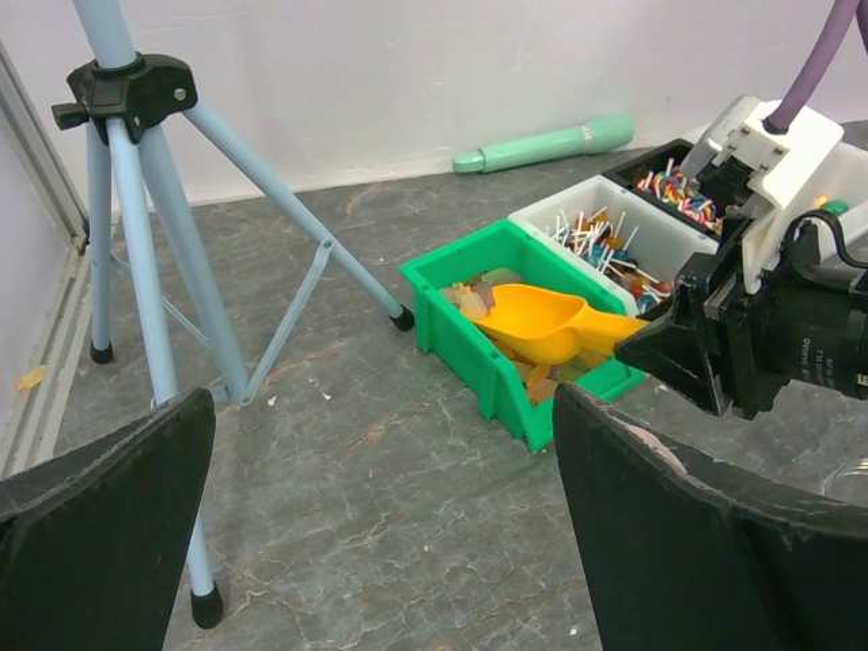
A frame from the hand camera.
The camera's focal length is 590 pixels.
1. Does the yellow scoop lie on the left-hand or right-hand side of the gripper?
Looks like right.
2. From the wrist camera, does the vivid green bin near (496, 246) show up left or right of the gripper?
Right for the vivid green bin.
3. how far do I still have to push forward to be even with the vivid green bin
The vivid green bin is 317 millimeters ahead.
